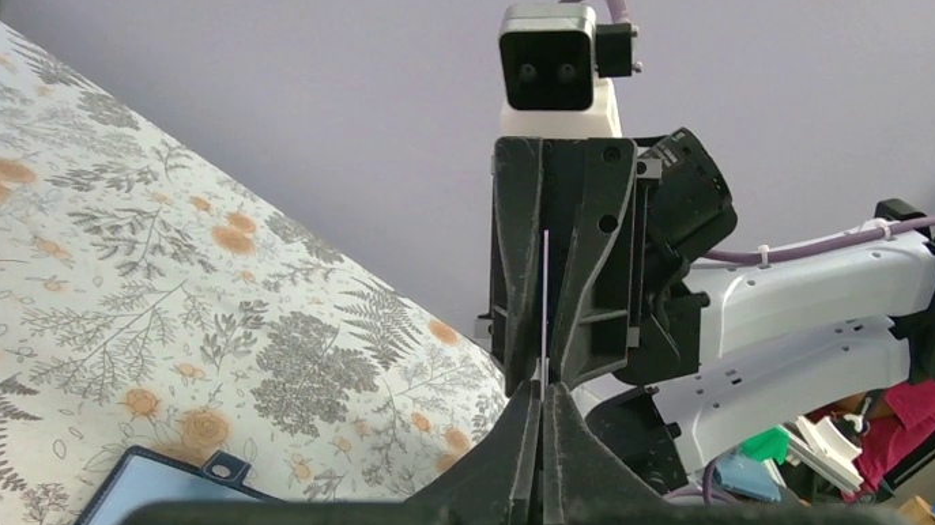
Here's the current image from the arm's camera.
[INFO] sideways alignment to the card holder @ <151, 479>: left: 0.214 meters
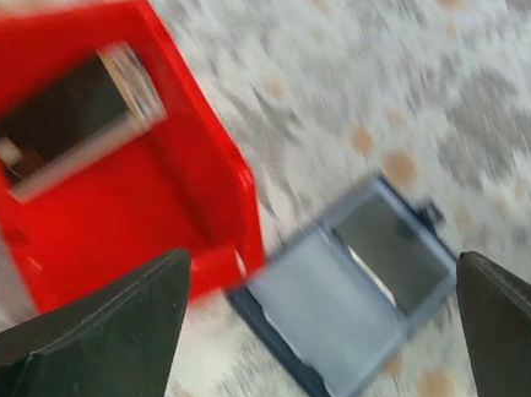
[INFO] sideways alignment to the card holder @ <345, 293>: right: 0.011 meters
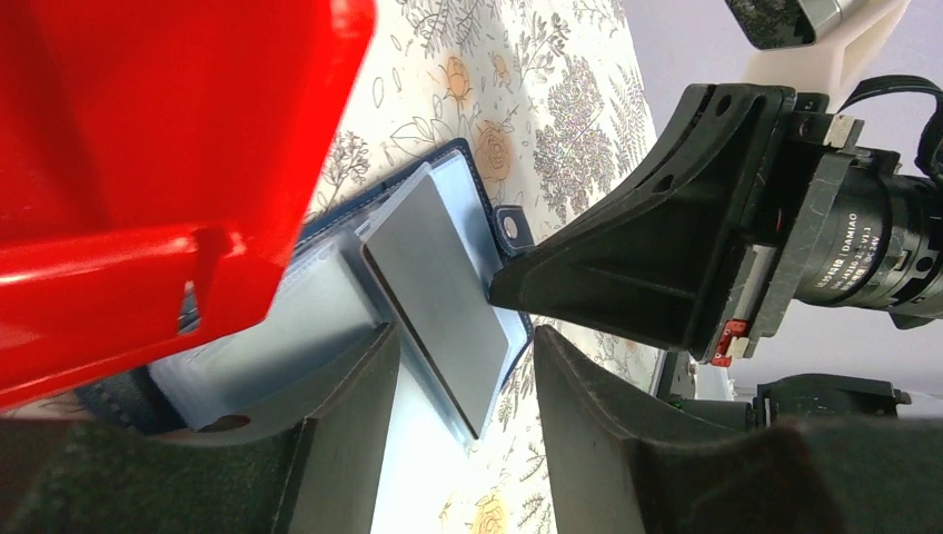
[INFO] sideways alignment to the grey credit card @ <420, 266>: left: 0.016 meters
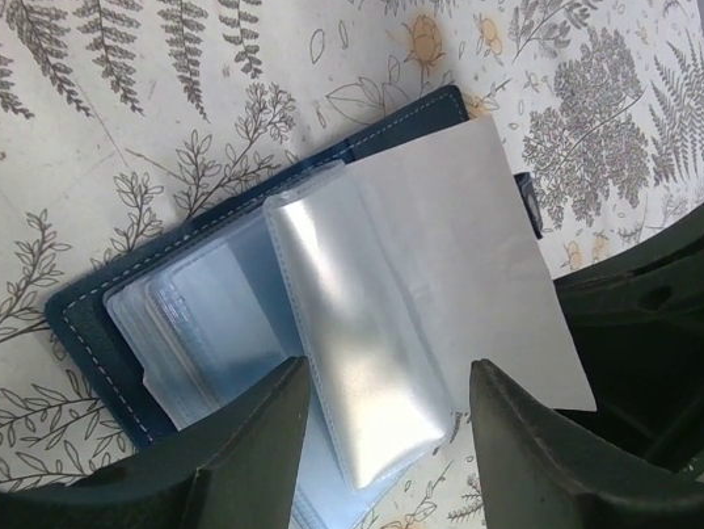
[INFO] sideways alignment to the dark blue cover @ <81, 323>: left: 0.072 meters
